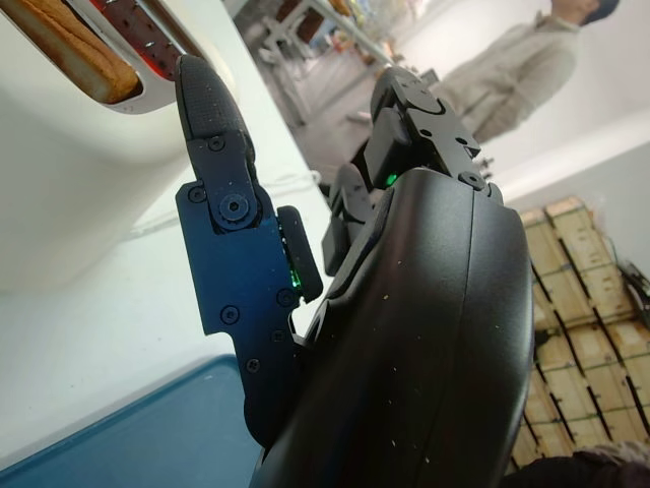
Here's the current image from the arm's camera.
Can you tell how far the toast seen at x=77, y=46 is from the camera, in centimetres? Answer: 10.8 cm
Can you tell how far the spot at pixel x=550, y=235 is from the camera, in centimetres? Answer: 273.1 cm
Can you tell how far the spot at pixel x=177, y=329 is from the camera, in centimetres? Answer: 25.1 cm
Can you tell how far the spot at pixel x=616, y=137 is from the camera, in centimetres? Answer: 260.6 cm
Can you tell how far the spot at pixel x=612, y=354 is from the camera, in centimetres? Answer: 227.1 cm
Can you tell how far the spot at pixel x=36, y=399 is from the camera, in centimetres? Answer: 17.2 cm
